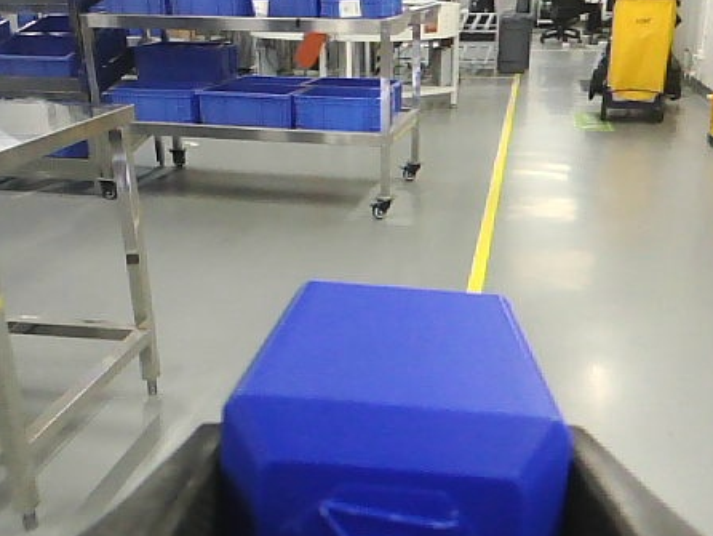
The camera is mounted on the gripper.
1. Which is closer to where the photo was taken from, the bright-blue block near (395, 453) or the spot at pixel (32, 149)?
bright-blue block near (395, 453)
2. Which is closer to where the photo was taken from, the spot at pixel (42, 504) or the spot at pixel (510, 236)?
spot at pixel (42, 504)
3. Which is closer to where the photo was taken from, the spot at pixel (400, 463) or the spot at pixel (416, 215)?
spot at pixel (400, 463)
